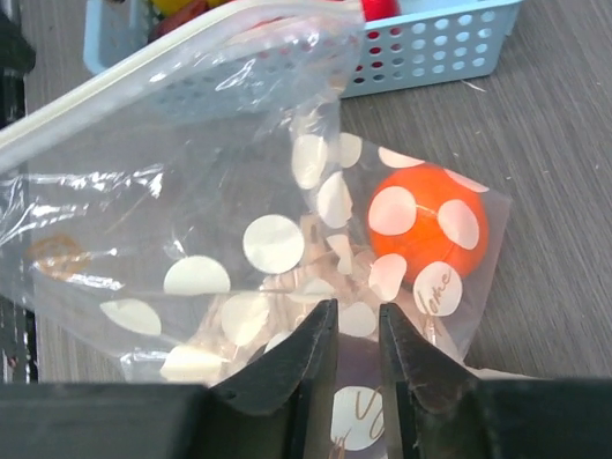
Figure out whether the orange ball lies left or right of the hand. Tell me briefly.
Looks like right.
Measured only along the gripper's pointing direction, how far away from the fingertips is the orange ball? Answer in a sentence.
The orange ball is 92 millimetres ahead.
